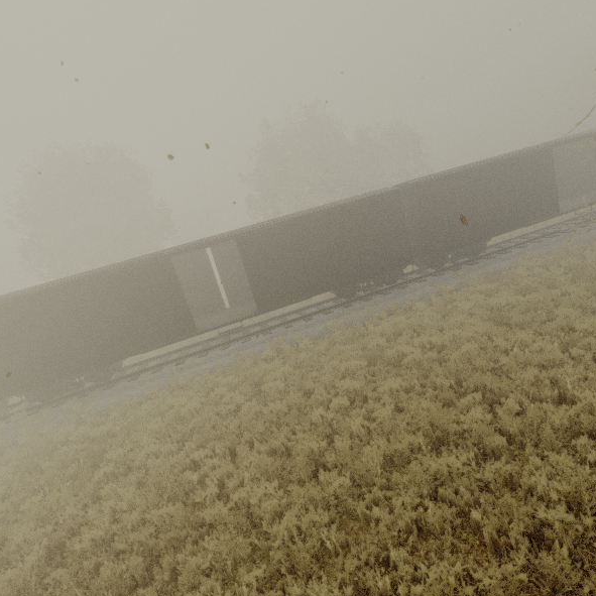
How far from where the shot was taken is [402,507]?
5.24 metres

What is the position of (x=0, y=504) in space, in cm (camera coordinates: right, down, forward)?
(-741, 514, 820)

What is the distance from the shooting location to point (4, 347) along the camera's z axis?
500 inches

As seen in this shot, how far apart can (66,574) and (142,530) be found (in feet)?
3.97

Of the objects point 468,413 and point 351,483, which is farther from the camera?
point 468,413

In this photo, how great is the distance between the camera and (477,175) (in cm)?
1572

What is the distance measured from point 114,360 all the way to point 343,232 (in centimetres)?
1131

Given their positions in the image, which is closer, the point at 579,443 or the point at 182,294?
the point at 579,443

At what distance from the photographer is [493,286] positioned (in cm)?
1319

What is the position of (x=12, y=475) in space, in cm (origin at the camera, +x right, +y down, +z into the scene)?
(-859, 533, 989)

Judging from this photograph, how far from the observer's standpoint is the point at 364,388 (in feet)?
28.7

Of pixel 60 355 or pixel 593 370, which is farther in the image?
pixel 60 355

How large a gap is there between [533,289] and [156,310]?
48.5ft

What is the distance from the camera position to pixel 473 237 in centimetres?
1619

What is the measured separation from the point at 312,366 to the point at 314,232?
20.1 ft

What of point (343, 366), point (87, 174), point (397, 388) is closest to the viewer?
point (397, 388)

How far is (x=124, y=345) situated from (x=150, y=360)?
2.90 metres

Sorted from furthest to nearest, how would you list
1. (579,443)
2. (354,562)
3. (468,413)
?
(468,413) > (579,443) > (354,562)

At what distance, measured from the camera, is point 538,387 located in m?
6.99

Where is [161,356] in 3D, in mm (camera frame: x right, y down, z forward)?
(-6839, 2912, 16324)

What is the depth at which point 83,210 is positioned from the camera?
95.0ft
